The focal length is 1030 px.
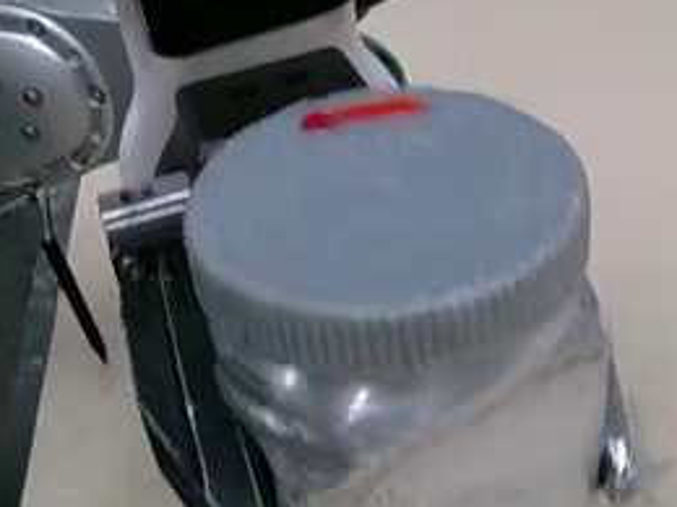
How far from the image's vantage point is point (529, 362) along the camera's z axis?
0.370ft

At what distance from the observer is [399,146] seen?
0.419 ft

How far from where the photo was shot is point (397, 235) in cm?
11.2

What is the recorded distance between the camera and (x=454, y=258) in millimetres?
108

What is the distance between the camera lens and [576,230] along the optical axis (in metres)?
0.11

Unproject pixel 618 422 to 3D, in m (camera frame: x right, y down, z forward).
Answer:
(0.036, 0.022, 0.134)

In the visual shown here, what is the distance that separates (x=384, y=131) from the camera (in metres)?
0.13

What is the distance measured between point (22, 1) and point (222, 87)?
10.3 centimetres

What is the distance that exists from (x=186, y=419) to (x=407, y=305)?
0.169ft

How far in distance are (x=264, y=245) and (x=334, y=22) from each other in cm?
9.6

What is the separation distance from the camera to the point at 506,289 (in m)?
0.11

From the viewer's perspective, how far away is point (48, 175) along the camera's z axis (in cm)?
30.3

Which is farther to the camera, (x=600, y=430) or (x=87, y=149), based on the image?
(x=87, y=149)

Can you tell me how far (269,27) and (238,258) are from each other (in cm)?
9.3

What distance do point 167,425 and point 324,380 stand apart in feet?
0.14

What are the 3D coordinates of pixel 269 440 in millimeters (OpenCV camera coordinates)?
(-8, 21, 116)

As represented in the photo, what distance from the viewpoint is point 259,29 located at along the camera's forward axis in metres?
0.19

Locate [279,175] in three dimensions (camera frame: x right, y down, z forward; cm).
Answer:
(-0.7, -1.0, 12.6)

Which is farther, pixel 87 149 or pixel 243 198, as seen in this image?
pixel 87 149

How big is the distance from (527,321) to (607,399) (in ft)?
0.10
